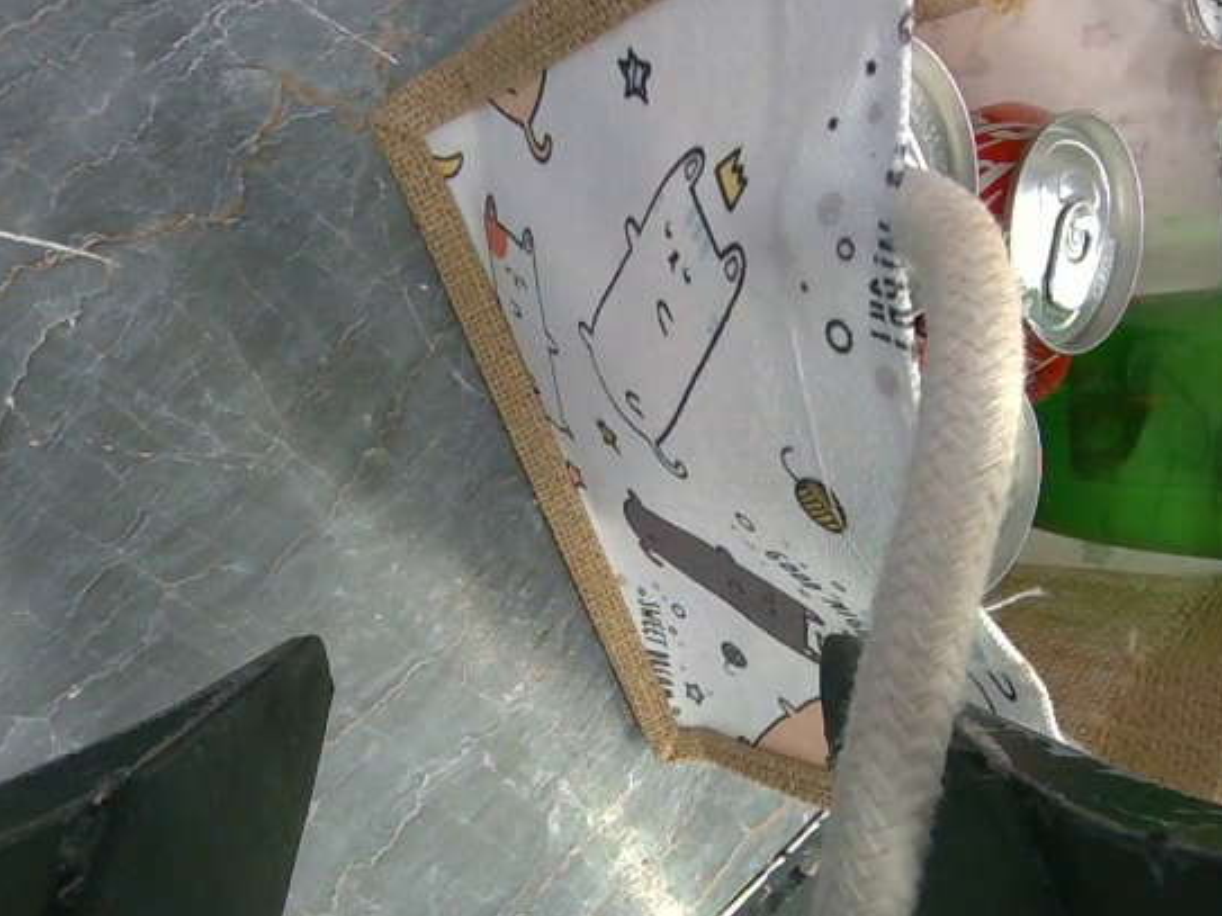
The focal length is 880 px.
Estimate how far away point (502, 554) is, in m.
0.265
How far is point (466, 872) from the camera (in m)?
0.274
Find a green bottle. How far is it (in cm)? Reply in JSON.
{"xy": [1166, 424], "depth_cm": 22.2}
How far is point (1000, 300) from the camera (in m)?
0.092
